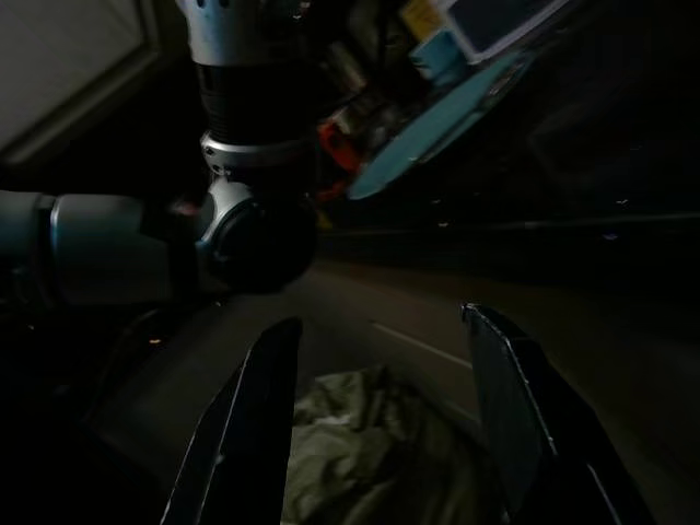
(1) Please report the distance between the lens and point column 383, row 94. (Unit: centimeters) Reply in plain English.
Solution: The depth of point column 383, row 94 is 87.9 cm.
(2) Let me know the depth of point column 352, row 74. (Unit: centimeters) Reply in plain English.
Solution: From the lens, point column 352, row 74 is about 89.1 cm away.
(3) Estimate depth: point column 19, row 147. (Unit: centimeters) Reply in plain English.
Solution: The camera is separated from point column 19, row 147 by 91.6 cm.
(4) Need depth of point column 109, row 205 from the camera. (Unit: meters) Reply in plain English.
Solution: Point column 109, row 205 lies at roughly 0.257 m from the camera.
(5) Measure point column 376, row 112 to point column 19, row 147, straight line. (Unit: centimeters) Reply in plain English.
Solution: A string stretched from point column 376, row 112 to point column 19, row 147 would measure 74.4 cm.
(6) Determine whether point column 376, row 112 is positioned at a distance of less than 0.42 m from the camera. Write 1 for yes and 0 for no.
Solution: 0
